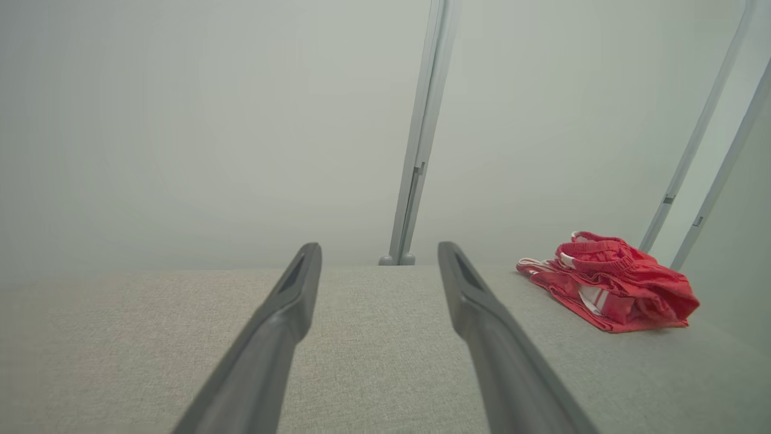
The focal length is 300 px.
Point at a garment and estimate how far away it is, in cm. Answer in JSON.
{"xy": [608, 284], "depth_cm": 40.6}
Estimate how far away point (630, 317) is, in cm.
40.9
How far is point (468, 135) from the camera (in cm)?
76.7
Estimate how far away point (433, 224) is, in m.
0.850
